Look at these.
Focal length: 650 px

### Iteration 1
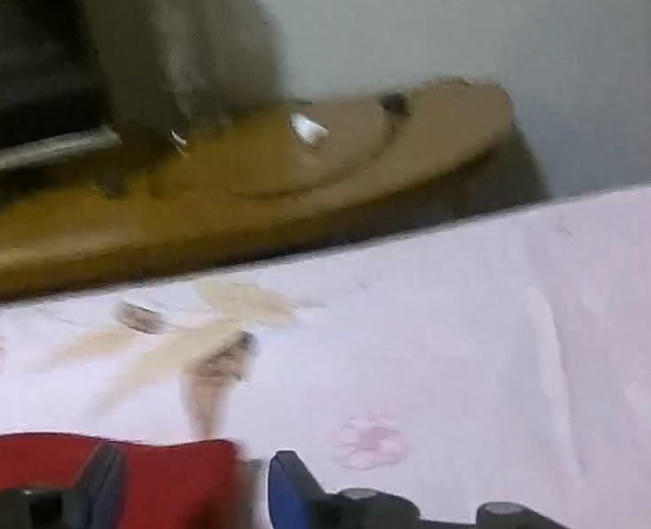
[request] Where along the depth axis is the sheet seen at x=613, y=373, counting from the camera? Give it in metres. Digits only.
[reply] 0.231
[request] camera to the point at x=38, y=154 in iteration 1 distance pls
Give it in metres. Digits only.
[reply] 0.730

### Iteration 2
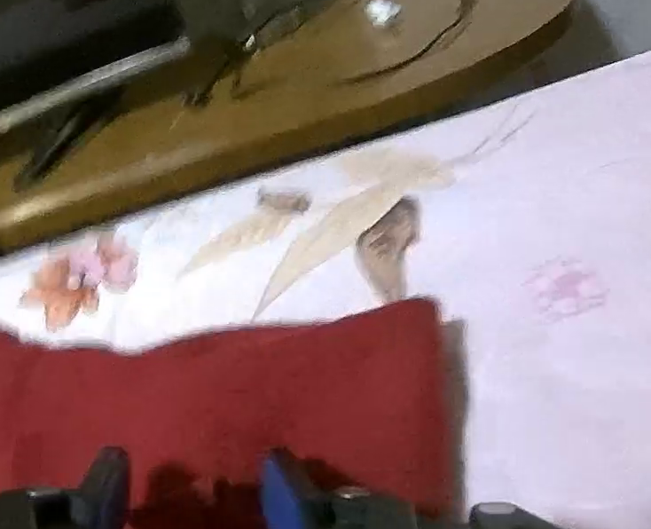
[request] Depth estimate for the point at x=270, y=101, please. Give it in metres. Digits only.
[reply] 0.658
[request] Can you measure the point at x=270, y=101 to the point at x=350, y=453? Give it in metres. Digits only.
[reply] 0.539
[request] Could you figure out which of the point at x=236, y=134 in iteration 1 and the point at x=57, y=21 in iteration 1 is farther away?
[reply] point at x=236, y=134 in iteration 1
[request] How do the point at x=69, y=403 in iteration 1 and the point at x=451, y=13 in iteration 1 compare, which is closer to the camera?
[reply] point at x=69, y=403 in iteration 1
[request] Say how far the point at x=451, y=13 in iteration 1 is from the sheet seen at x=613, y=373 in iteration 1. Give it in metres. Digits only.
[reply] 0.886
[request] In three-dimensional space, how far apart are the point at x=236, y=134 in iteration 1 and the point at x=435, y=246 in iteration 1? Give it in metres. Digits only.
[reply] 0.576
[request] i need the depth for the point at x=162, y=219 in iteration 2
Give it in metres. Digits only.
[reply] 0.324
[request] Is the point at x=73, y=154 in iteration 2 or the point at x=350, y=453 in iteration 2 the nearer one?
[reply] point at x=350, y=453 in iteration 2
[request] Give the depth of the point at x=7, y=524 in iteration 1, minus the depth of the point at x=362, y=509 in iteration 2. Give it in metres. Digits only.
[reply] -0.021
